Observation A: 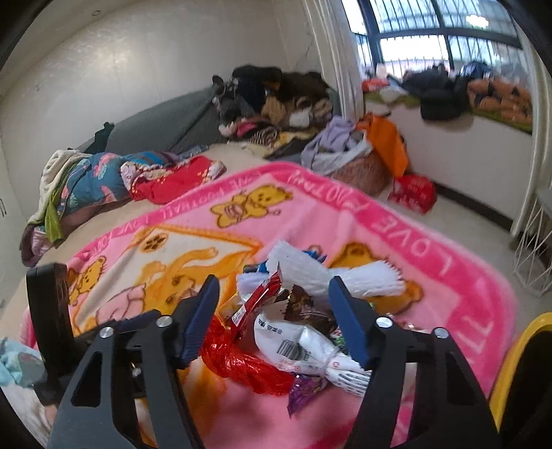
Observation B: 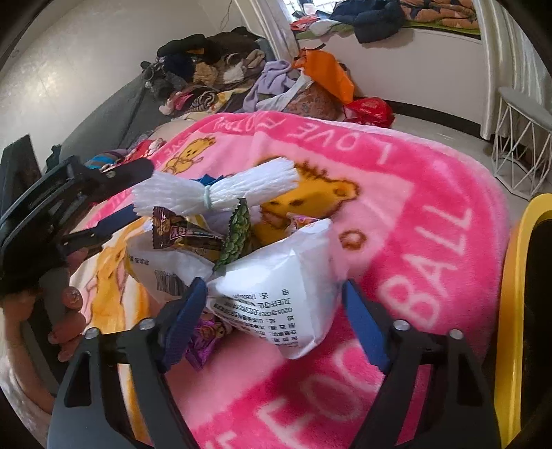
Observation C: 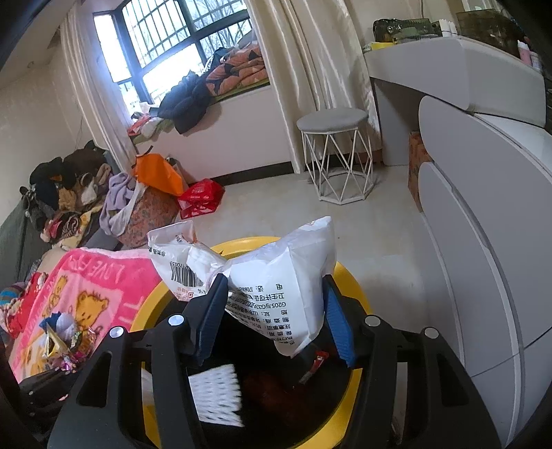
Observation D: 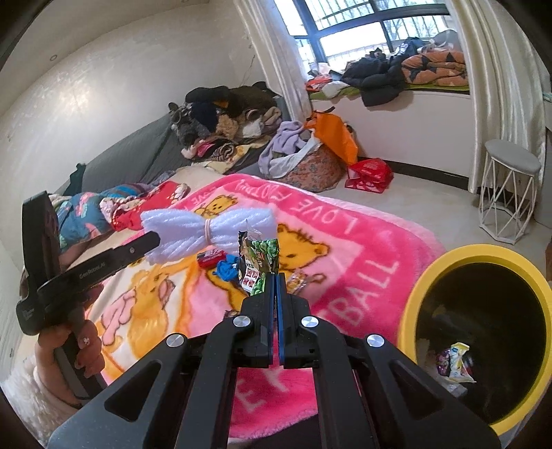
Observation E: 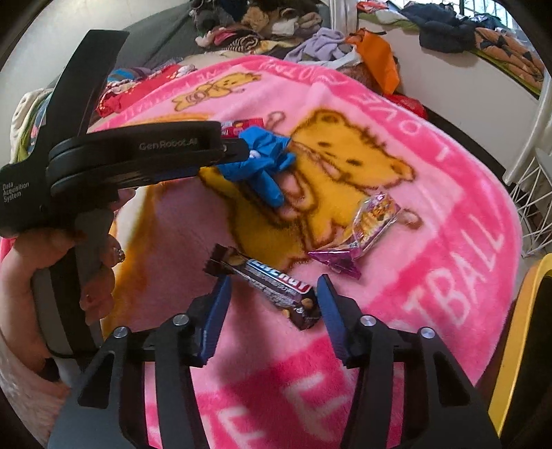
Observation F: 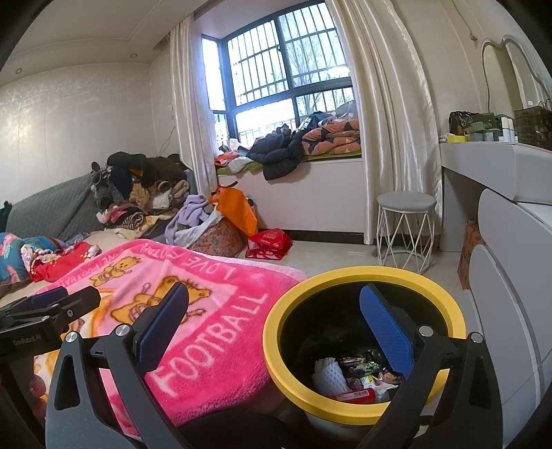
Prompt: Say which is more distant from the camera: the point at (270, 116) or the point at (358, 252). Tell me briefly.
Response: The point at (270, 116).

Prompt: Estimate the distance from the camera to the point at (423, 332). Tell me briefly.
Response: Looks like 6.1 cm.

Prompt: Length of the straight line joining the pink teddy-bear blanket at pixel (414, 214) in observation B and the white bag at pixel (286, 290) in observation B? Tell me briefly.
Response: roughly 14.4 cm

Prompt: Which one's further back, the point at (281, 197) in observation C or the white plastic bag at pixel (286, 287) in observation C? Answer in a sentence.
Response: I think the point at (281, 197) in observation C.

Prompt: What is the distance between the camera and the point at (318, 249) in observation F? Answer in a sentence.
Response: It's roughly 159.8 cm from the lens.

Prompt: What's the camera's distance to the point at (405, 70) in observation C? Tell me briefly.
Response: Roughly 40.4 cm.

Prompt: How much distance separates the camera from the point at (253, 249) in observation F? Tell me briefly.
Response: 167.1 cm from the camera.

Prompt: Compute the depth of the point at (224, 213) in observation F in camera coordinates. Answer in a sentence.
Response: I'd say 159.1 cm.

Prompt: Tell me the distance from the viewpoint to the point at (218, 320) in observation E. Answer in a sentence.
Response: I'd say 8.9 cm.

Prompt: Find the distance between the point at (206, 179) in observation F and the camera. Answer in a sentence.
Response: It's about 192.1 cm away.

